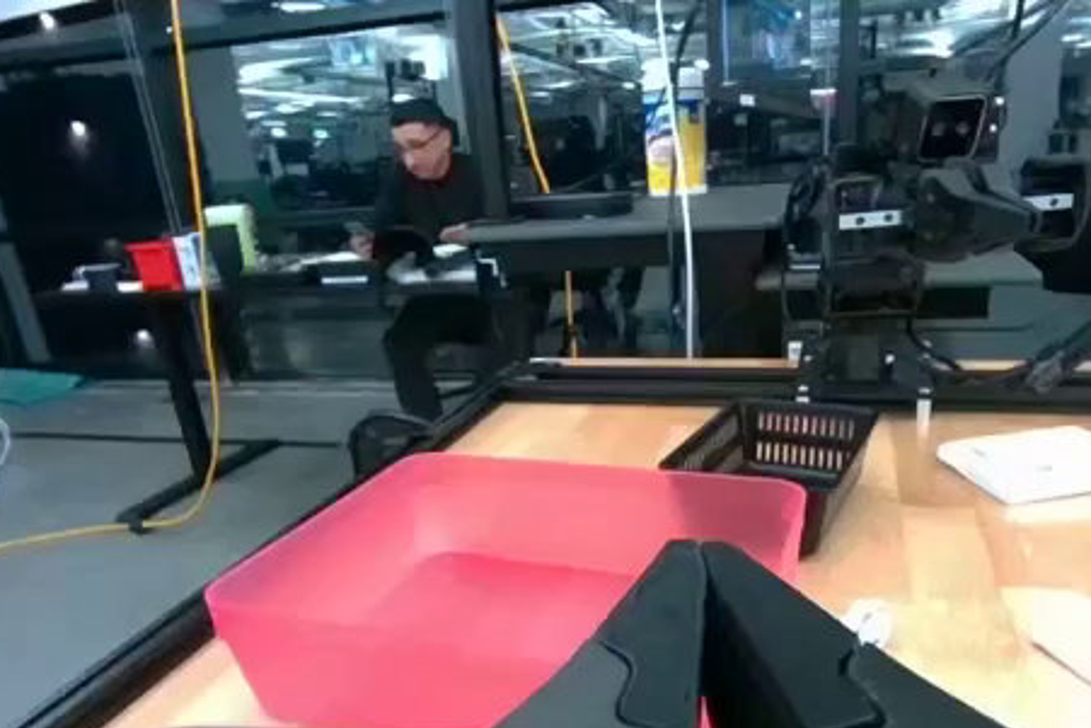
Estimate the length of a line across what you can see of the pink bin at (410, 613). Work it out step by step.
Actual span ≈ 24.2 cm
Opposite edges: (257, 692), (681, 475)
Apparent span = sqrt((681 - 257)^2 + (692 - 475)^2) = 476 px
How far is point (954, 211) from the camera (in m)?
0.510
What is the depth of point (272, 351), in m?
4.059
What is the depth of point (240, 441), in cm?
341.4
